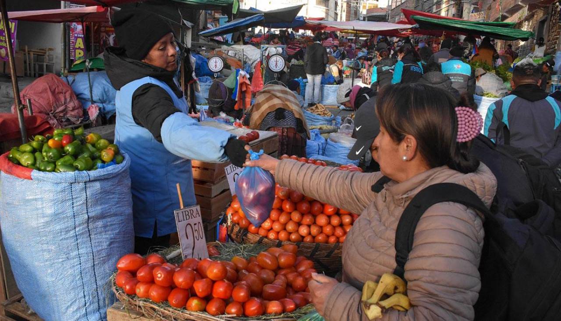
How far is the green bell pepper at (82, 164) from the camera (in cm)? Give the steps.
Edge pixels: (72, 164), (93, 163)
Physical size: about 10.8 cm
Size in pixels = sqrt((93 - 72)^2 + (164 - 163)^2) = 21 px
Focal length: about 430 px
Depth = focal length * physical size / size in pixels = 430 * 10.8 / 21 = 221.1 cm
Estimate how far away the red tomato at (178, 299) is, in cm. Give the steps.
Edge pixels: (167, 298), (189, 297)
Physical size: about 10.2 cm
Size in pixels = sqrt((189 - 167)^2 + (298 - 297)^2) = 22 px
Depth = focal length * physical size / size in pixels = 430 * 10.2 / 22 = 199.4 cm
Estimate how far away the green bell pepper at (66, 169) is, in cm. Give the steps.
Edge pixels: (55, 168), (75, 168)
Physical size: about 10.4 cm
Size in pixels = 75 - 55 = 20 px
Depth = focal length * physical size / size in pixels = 430 * 10.4 / 20 = 223.6 cm
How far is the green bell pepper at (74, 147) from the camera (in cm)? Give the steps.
Edge pixels: (63, 148), (81, 148)
Physical size: about 9.8 cm
Size in pixels = 81 - 63 = 18 px
Depth = focal length * physical size / size in pixels = 430 * 9.8 / 18 = 234.1 cm
